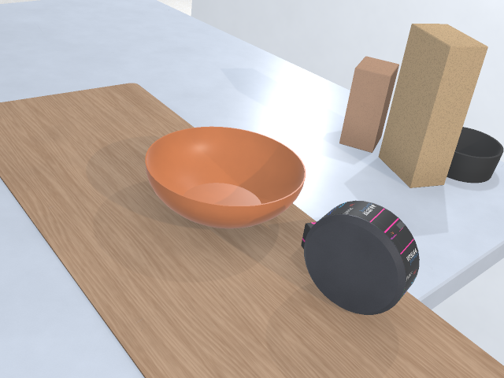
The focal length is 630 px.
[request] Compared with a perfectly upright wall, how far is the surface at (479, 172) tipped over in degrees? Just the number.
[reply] 5
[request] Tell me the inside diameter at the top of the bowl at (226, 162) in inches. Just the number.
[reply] 5.7
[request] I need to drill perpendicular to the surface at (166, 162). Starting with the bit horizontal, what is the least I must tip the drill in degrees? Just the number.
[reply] 35
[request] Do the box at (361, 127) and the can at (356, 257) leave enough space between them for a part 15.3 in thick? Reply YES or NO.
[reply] NO
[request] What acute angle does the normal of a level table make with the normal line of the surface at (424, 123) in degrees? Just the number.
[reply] 89
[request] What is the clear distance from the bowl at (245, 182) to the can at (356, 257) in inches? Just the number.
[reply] 1.7
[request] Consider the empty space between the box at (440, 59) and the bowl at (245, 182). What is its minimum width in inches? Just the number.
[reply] 5.6
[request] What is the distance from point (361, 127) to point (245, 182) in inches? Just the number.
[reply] 7.1
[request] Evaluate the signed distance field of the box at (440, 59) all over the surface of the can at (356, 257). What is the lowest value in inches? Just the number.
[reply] 7.7
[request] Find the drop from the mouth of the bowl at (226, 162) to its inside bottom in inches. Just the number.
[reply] 1.8
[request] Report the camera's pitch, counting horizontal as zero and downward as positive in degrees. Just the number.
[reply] 31
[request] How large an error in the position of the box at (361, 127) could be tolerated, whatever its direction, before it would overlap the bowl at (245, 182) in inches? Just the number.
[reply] 5.6
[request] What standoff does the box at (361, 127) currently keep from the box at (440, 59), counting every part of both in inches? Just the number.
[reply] 0.4
